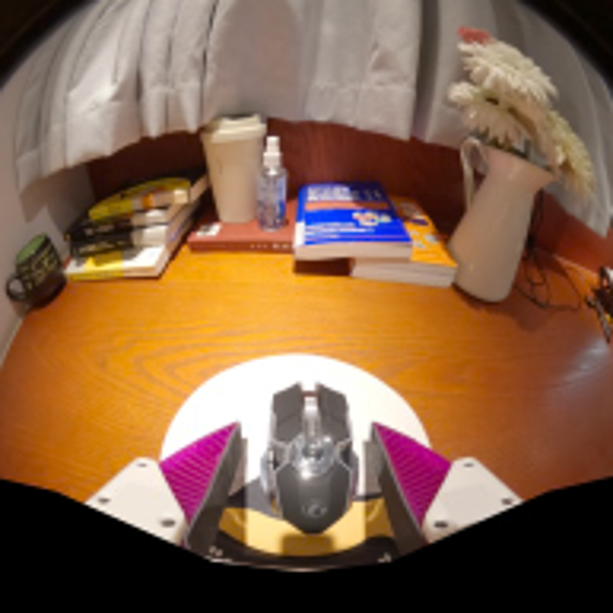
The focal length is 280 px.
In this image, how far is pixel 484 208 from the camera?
29.8 cm

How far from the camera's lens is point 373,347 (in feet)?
0.93

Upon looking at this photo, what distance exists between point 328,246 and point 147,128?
27.3 cm

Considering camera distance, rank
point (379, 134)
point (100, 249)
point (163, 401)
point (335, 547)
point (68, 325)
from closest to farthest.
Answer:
point (335, 547), point (163, 401), point (68, 325), point (100, 249), point (379, 134)

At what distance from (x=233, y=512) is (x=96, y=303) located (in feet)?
1.08

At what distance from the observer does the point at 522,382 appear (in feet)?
0.83

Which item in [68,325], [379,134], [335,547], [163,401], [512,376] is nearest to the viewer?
[335,547]

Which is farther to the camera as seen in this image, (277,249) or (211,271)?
(277,249)

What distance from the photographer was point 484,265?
32.3 cm

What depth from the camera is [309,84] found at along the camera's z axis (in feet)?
1.07

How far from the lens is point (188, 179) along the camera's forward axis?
0.37m

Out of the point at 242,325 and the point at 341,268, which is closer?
the point at 242,325

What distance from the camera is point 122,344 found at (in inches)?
10.55

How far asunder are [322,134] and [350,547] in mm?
549

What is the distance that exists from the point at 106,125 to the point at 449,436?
479 millimetres

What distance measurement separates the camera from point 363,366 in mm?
268

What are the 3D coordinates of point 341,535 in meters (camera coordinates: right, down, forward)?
(0.027, 0.169, 0.152)

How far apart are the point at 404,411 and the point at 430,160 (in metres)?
0.45

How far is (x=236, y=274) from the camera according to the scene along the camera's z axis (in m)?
0.36

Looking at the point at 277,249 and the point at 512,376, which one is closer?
the point at 512,376

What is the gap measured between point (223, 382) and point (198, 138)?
42.3 centimetres

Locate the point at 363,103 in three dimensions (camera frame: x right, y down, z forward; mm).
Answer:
(72, -255, 271)

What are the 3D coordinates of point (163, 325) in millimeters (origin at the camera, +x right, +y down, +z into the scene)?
(-165, 20, 291)
